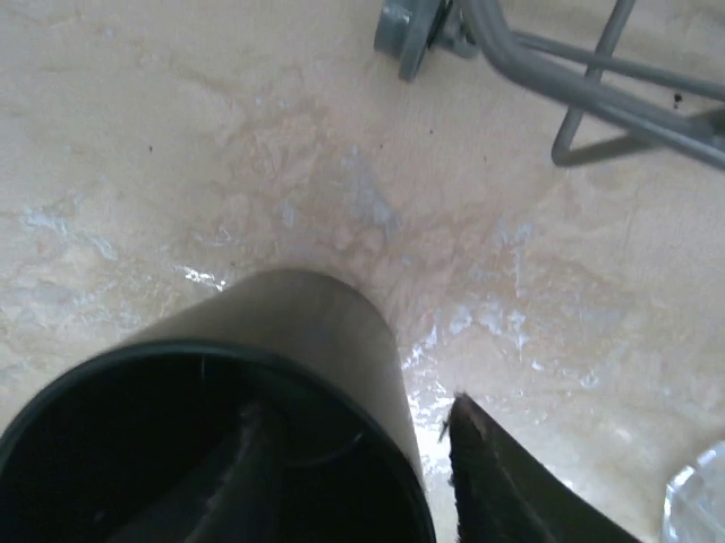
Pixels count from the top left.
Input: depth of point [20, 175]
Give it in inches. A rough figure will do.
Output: 6 in
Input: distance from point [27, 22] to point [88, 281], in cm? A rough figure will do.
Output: 10 cm
